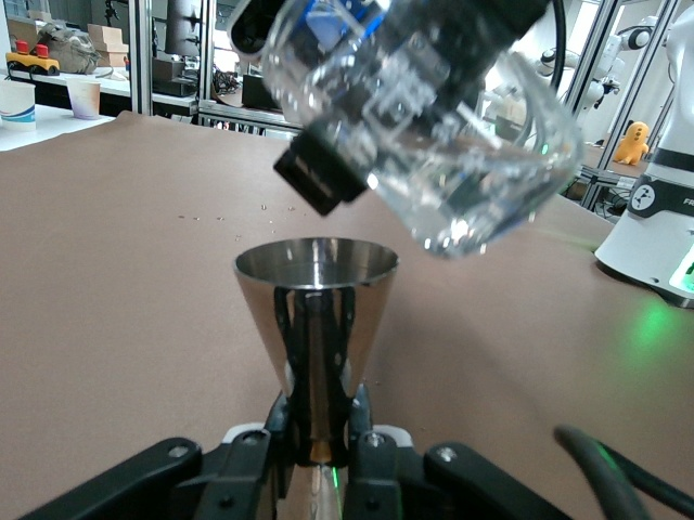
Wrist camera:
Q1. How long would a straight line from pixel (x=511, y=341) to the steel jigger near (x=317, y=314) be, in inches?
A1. Best guess: 13.8 inches.

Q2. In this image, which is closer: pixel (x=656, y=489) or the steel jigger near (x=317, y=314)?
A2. Should be the steel jigger near (x=317, y=314).

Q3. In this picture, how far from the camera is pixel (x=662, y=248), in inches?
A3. Estimated at 23.0 inches.

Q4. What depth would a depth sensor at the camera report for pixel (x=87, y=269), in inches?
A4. Roughly 15.4 inches.

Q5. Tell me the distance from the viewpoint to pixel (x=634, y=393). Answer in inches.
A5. About 14.5 inches.

